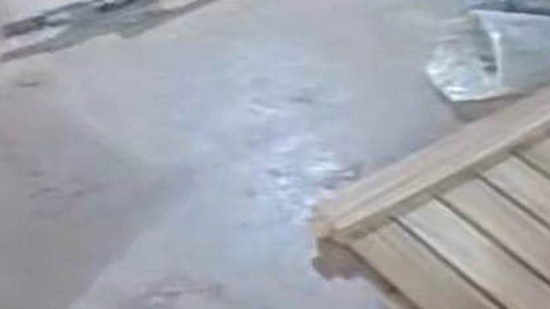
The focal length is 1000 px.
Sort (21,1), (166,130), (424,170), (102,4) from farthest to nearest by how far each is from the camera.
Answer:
1. (21,1)
2. (102,4)
3. (166,130)
4. (424,170)

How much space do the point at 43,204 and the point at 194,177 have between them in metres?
0.163

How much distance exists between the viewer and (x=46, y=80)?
1.271 meters

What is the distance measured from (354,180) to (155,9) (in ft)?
1.647

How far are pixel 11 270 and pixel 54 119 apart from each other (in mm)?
240

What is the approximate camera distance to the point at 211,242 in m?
0.974

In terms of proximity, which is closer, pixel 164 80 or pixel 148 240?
pixel 148 240

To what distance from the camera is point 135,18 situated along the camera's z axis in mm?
1374

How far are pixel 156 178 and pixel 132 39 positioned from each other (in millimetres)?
311

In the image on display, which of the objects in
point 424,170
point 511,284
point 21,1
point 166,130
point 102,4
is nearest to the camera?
point 511,284

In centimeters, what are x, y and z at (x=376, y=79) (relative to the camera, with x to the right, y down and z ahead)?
(11.9, -8.9, 117.5)

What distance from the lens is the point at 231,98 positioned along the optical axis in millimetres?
1181

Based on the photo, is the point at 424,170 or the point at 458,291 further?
the point at 424,170

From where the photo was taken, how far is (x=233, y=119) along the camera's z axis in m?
1.152

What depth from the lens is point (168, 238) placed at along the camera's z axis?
0.989 m

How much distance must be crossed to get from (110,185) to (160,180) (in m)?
0.054

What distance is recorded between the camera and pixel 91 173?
111.3 centimetres

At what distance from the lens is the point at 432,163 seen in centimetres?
98.4

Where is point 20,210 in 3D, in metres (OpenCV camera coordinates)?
(-0.267, 0.059, 1.090)

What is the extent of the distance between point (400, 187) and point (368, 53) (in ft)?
0.955

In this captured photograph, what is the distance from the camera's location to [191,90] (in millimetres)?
1206

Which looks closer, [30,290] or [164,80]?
[30,290]

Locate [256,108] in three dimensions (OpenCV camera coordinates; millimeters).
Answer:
(-21, -53, 1161)
